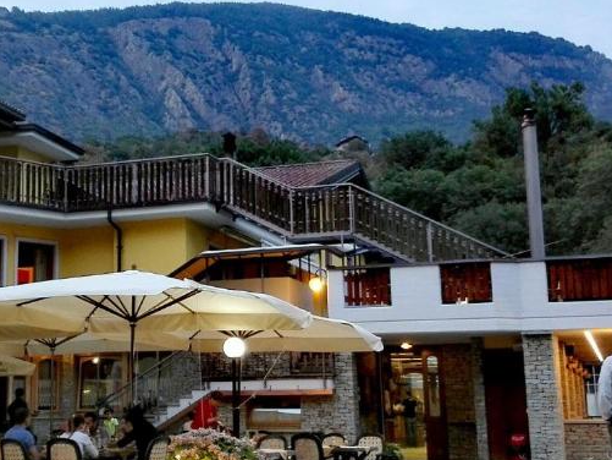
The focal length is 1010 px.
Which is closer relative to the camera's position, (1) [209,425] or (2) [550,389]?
(1) [209,425]

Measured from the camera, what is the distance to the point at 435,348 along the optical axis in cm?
2380

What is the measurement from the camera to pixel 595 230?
40429 mm

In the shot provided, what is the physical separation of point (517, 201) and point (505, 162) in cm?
559

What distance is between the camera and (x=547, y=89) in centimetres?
5663

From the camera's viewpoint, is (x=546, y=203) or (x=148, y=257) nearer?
(x=148, y=257)

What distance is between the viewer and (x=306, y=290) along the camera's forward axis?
70.9 ft

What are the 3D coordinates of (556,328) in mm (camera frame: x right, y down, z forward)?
(4674, 1862, 19647)

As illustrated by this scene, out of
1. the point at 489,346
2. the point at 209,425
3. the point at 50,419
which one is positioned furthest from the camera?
the point at 489,346

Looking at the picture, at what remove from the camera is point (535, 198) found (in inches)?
935

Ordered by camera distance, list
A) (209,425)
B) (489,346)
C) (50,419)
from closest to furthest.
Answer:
1. (209,425)
2. (50,419)
3. (489,346)

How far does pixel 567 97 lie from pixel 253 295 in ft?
149

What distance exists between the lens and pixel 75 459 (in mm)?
10496

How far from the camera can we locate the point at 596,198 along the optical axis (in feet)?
133

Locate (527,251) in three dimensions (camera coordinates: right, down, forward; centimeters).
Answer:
(882, 89, 4201)

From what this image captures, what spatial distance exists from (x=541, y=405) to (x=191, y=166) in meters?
8.49

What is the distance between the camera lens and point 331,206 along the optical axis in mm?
22801

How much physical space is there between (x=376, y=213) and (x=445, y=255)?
171cm

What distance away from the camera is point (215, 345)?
1481cm

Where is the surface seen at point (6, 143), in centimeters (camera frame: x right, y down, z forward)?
(-664, -193, 2202)

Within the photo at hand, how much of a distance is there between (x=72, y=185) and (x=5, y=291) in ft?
37.8

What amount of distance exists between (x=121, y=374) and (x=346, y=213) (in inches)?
240

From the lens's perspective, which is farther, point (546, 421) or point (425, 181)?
point (425, 181)
